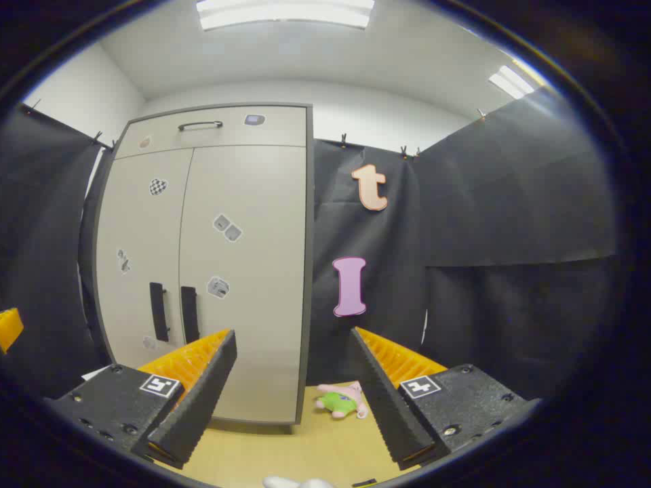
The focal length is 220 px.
Prompt: How far into the scene is the spot at (178, 156), counting from the camera? (Unit: centimeters) Tell me briefly.
Response: It's roughly 37.9 centimeters from the lens.

Prompt: Please tell me the depth of the spot at (290, 211) as seen from the camera. (Unit: centimeters) Tell me briefly.
Response: About 42.6 centimeters.

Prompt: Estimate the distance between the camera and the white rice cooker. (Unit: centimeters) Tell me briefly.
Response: I can't spot any white rice cooker.

Prompt: Point to a tall beige shoe cabinet.
Response: (207, 264)

